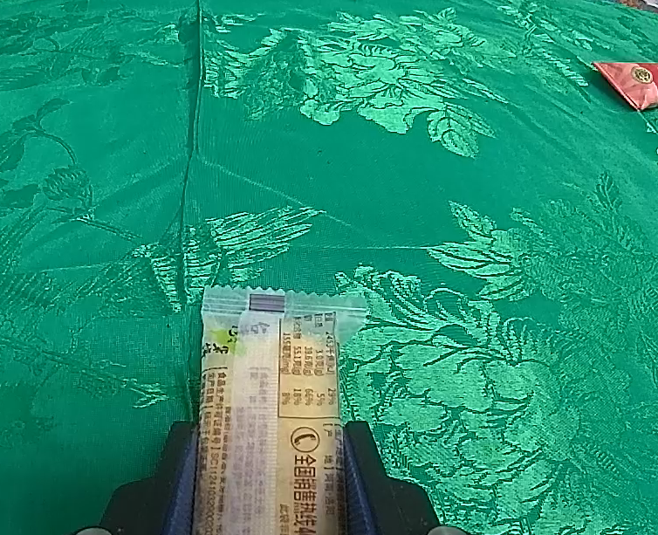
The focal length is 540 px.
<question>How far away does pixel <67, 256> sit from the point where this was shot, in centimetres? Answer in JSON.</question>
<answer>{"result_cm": 16.5}</answer>
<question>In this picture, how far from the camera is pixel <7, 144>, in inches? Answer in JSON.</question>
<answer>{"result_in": 8.3}</answer>
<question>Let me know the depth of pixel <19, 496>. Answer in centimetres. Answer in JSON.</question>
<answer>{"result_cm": 10.9}</answer>
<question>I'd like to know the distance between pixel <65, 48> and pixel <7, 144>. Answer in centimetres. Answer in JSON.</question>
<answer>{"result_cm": 10.5}</answer>
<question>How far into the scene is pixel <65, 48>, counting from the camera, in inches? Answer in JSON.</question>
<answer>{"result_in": 11.0}</answer>
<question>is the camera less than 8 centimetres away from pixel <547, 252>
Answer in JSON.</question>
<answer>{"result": false}</answer>
